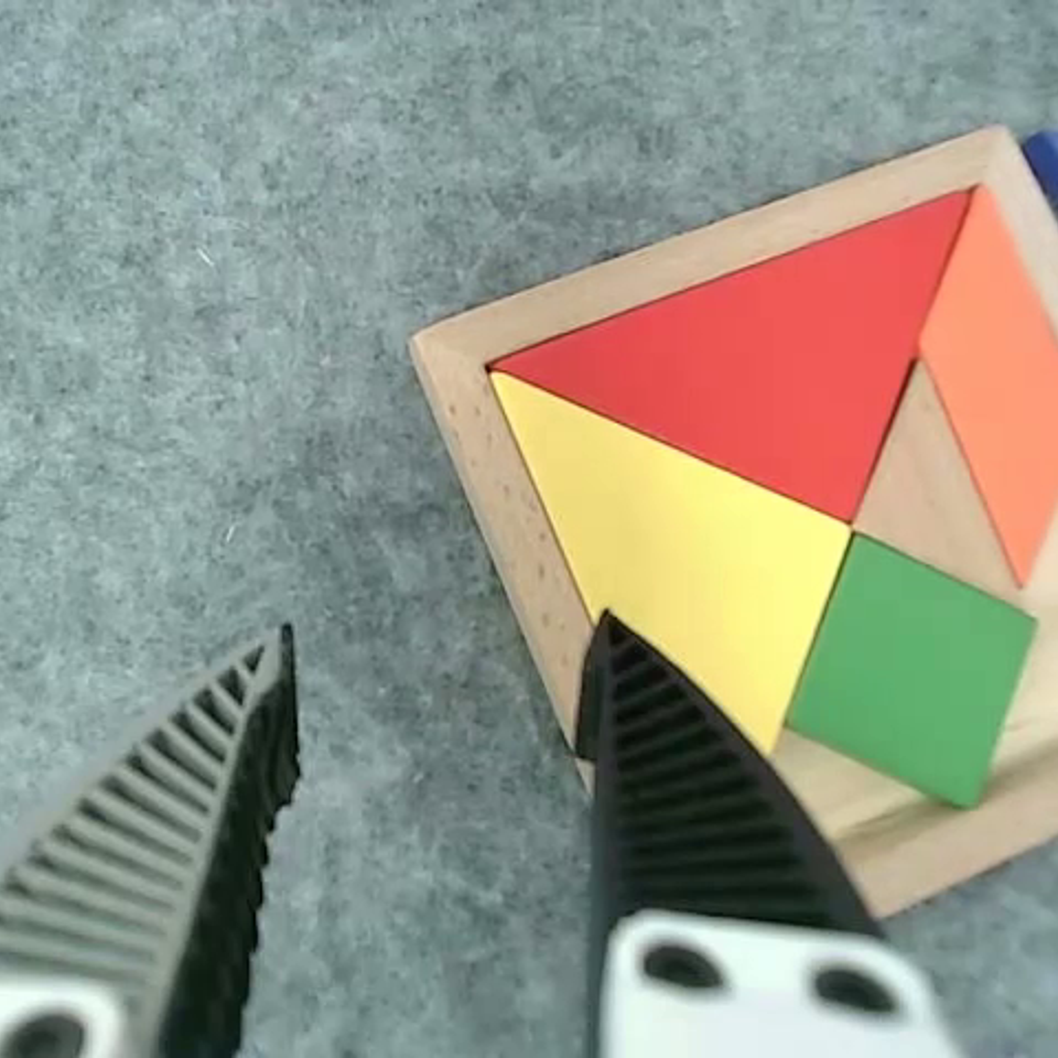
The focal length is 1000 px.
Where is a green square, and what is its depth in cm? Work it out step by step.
Pixel: (915, 660)
Opposite edges: (873, 767), (952, 578)
Size in the image = √((952 − 873)² + (767 − 578)²) = 205 px
Real size ≈ 3.3 cm
Depth = focal length × real size ÷ size in the image = 1000 × 3.3 ÷ 205 = 16.1 cm
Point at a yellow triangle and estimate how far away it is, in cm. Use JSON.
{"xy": [671, 552], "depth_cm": 16.1}
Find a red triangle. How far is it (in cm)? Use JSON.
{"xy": [761, 355], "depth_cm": 16.6}
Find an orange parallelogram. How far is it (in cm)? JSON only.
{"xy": [999, 373], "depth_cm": 16.8}
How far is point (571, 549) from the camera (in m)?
0.161
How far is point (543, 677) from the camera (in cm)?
16.2
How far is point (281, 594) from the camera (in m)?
0.162
